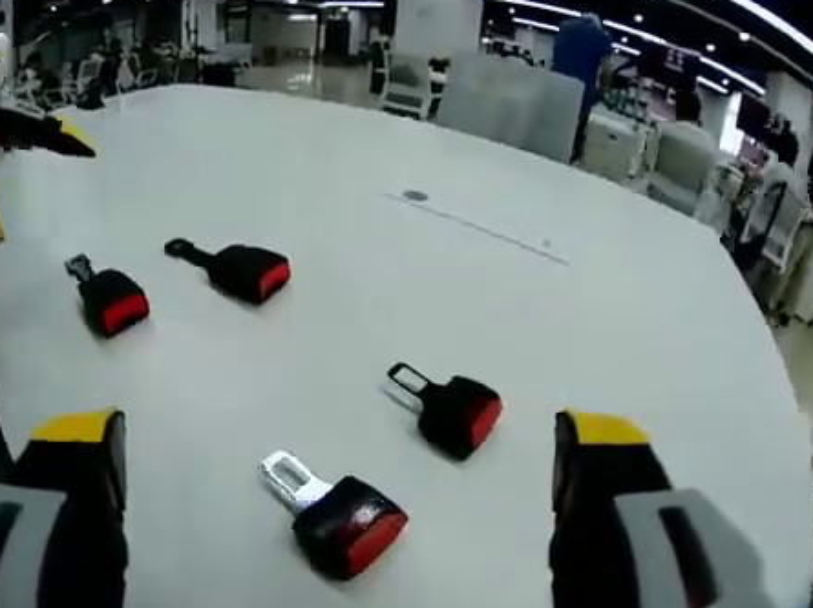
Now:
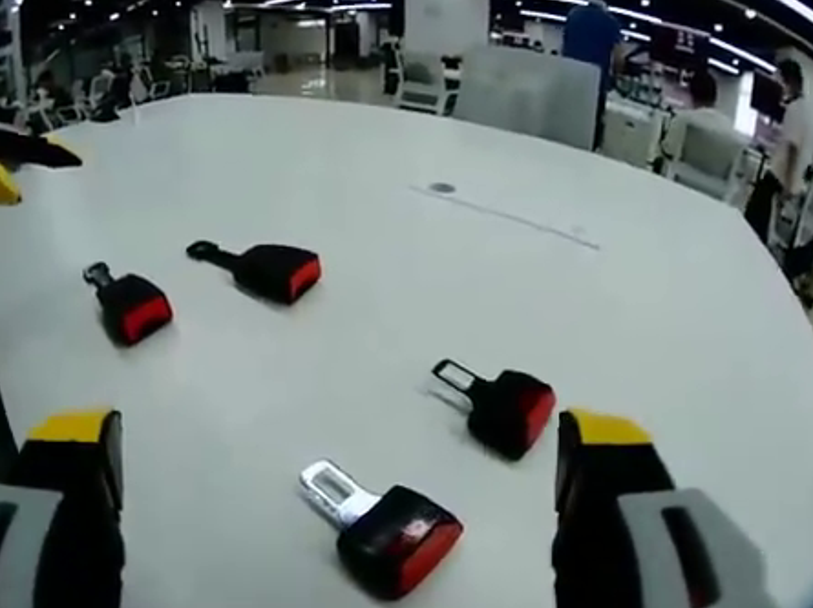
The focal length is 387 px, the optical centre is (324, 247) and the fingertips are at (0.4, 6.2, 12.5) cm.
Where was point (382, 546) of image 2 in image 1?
[332, 531]
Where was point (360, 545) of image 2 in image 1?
[313, 528]
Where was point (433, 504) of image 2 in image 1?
[380, 495]
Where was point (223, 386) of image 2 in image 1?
[193, 380]
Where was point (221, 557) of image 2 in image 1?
[184, 537]
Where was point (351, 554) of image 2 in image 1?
[305, 537]
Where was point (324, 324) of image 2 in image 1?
[290, 324]
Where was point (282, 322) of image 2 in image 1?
[251, 321]
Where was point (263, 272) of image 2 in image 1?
[236, 273]
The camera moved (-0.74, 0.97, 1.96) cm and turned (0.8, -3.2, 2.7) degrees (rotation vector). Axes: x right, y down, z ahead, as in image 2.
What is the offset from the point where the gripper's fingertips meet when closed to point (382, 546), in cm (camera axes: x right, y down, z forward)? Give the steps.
In image 1: (332, 531)
Lens distortion: too large to triangulate
Depth ≈ 13.1 cm
Right of the camera ≈ 2.5 cm
Down from the camera ≈ 13.1 cm
Offset = (right, down, depth) - fingertips = (2.5, 13.1, 13.1) - (0.4, 6.2, 12.5) = (2.1, 6.9, 0.6) cm
Between the fingers? no
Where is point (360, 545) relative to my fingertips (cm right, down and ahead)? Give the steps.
In image 1: (313, 528)
Lens distortion: too large to triangulate
Depth ≈ 13.5 cm
Right of the camera ≈ 1.6 cm
Down from the camera ≈ 13.3 cm
Offset = (right, down, depth) - fingertips = (1.6, 13.3, 13.5) - (0.4, 6.2, 12.5) = (1.2, 7.1, 1.0) cm
Between the fingers? no
